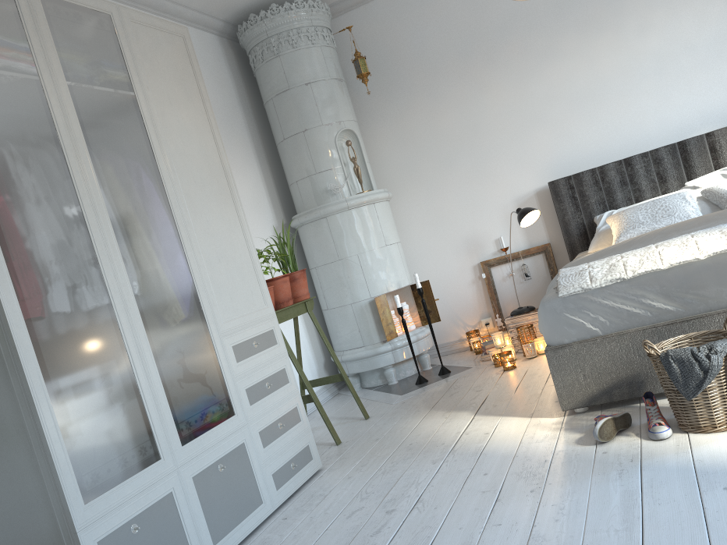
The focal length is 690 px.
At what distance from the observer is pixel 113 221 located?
3.70 m

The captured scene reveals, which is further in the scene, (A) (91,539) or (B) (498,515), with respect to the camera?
(B) (498,515)

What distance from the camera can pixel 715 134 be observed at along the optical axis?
4415mm

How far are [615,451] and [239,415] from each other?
4.75 ft

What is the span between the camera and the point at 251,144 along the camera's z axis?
5.06 metres

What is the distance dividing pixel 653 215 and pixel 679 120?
40.1 inches

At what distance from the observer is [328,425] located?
12.0 ft

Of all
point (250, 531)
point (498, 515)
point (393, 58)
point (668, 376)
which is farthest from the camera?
point (393, 58)

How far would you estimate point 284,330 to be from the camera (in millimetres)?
4784

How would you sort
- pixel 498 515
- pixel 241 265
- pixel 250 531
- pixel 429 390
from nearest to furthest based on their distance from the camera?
pixel 498 515 < pixel 250 531 < pixel 241 265 < pixel 429 390

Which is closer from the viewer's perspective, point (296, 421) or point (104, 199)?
point (296, 421)

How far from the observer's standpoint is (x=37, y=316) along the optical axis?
3.18 m

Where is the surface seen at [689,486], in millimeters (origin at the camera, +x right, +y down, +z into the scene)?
(956, 626, 2010)

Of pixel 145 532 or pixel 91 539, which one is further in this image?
pixel 145 532

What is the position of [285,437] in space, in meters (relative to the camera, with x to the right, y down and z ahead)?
(-0.35, 0.74, 3.07)

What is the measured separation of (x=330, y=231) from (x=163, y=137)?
2.06 meters

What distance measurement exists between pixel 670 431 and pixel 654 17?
3.23 meters

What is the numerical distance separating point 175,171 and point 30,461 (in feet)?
4.31

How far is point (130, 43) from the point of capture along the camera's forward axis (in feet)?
9.25

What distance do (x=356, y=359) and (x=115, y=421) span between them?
2.04 metres

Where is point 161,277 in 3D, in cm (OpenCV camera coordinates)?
(-102, 3, 349)

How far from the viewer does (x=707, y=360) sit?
2252 millimetres

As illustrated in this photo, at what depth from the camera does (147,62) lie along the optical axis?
2892mm
